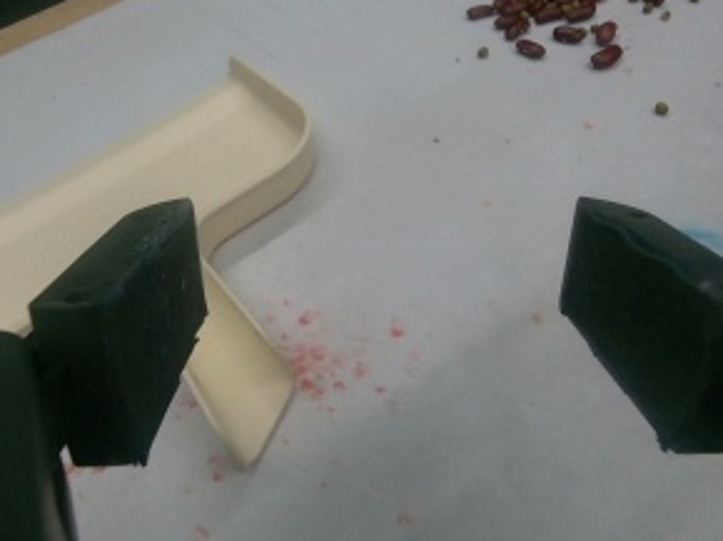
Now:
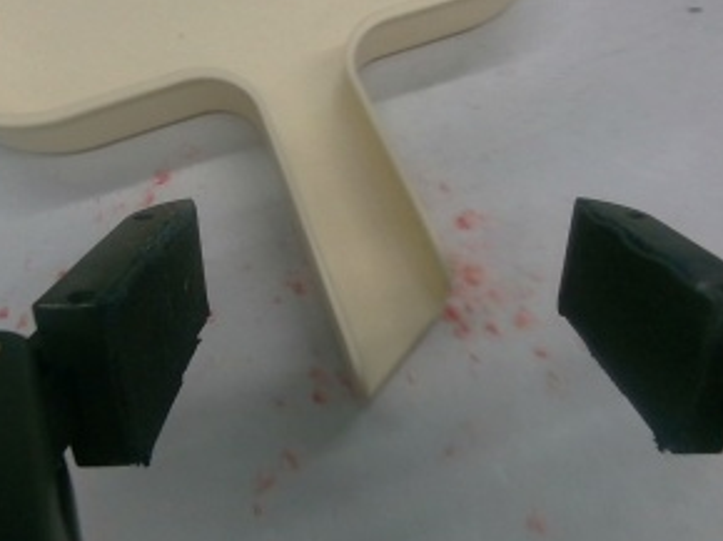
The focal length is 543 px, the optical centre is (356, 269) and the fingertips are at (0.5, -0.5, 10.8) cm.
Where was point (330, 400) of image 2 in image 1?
[226, 476]
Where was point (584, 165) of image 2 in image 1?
[384, 256]
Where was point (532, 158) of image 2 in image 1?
[345, 263]
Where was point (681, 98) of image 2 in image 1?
[442, 193]
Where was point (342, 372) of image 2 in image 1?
[231, 452]
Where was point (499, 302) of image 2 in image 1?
[341, 365]
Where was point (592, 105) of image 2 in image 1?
[381, 217]
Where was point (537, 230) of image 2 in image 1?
[359, 308]
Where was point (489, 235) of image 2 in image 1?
[324, 322]
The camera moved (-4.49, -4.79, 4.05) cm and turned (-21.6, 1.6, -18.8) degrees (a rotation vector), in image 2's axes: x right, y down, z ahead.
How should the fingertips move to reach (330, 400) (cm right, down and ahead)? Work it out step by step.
Same point in image 1: (226, 476)
Lens distortion: small
With the camera's turn undone = (226, 476) rotated by (21.6, -1.6, 18.8) degrees = (192, 214)
Disparity in y = 214 - 400 = -186 px
Pixels from centre = 214 - 269 = -55 px
Depth = (focal length * move down - pixels from centre * move ahead) / disparity = (543 * (-4.79) - (-55) * 4.05) / (-186) = (-2600.97 - (-222.75)) / (-186) = -2378.22 / (-186) = 12.8 cm
Right of the camera = (x - centre x) * depth / focal length = (330 - 356) * 12.8 / 543 = -0.6 cm
Down from the camera = (y - centre y) * depth / focal length = (400 - 269) * 12.8 / 543 = 3.1 cm
Offset = (right, down, depth) - fingertips = (-0.6, 3.1, 12.8) - (0.5, -0.5, 10.8) = (-1.1, 3.6, 2.0) cm
Between the fingers? no
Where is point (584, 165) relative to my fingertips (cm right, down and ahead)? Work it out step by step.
Same point in image 1: (384, 256)
Lens distortion: small
With the camera's turn undone = (384, 256) rotated by (21.6, -1.6, 18.8) degrees = (409, 51)
Disparity in x = 409 - 584 = -175 px
Pixels from centre = 409 - 356 = 53 px
Depth = (focal length * move right - pixels from centre * move ahead) / disparity = (543 * (-4.49) - 53 * 4.05) / (-175) = (-2438.07 - 214.65) / (-175) = -2652.72 / (-175) = 15.2 cm
Right of the camera = (x - centre x) * depth / focal length = (584 - 356) * 15.2 / 543 = 6.4 cm
Down from the camera = (y - centre y) * depth / focal length = (165 - 269) * 15.2 / 543 = -2.9 cm
Offset = (right, down, depth) - fingertips = (6.4, -2.9, 15.2) - (0.5, -0.5, 10.8) = (5.9, -2.4, 4.4) cm
Between the fingers? no
